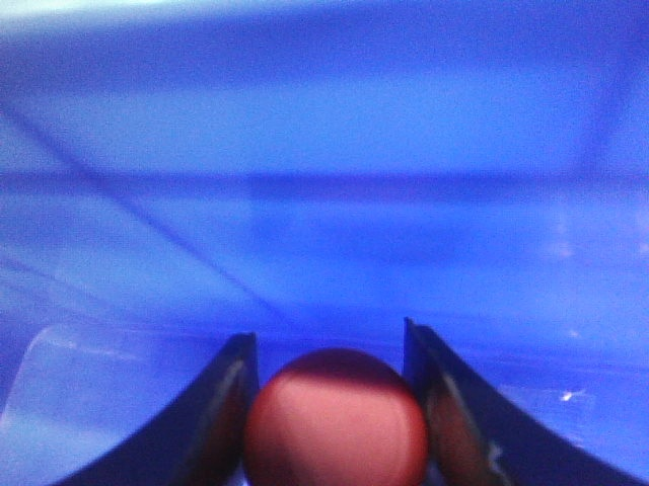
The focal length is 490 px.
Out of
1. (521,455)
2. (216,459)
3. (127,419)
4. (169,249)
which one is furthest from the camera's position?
(127,419)

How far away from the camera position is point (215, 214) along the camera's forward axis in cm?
10.6

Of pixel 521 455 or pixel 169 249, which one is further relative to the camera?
pixel 169 249

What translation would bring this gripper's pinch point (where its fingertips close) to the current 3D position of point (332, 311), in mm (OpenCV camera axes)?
(0, -6, 44)

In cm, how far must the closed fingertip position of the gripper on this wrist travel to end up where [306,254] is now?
2.8

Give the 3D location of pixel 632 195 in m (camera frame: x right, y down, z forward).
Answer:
(0.048, -0.006, 0.079)

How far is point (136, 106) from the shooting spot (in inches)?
2.99

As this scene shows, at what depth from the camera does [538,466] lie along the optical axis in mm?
64

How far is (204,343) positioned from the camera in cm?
20.8

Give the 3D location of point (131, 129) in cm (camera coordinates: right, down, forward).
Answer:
(-3.2, -1.7, 8.2)

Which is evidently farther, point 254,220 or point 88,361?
point 88,361

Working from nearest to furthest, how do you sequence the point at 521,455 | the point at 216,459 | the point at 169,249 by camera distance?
the point at 521,455
the point at 216,459
the point at 169,249

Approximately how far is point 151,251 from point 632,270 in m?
0.112

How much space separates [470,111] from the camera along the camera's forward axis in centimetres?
6.7

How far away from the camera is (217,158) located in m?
0.086

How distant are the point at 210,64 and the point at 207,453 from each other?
0.061 metres

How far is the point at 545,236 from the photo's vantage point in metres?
0.096

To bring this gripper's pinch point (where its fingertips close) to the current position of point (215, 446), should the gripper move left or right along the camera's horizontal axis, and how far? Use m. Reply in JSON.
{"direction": "left", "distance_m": 0.020}

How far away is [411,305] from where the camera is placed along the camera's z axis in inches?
5.63

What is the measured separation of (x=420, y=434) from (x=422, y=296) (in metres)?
0.047

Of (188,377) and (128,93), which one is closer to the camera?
(128,93)

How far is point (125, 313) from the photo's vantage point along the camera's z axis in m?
0.193

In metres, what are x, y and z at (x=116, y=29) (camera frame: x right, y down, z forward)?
(-0.027, -0.025, 0.063)

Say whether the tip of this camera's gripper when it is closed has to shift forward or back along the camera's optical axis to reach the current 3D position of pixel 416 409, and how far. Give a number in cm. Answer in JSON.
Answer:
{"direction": "back", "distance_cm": 2.1}

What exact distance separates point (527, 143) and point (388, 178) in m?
0.022

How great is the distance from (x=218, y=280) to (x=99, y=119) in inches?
3.00

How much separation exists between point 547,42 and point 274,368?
0.534ft
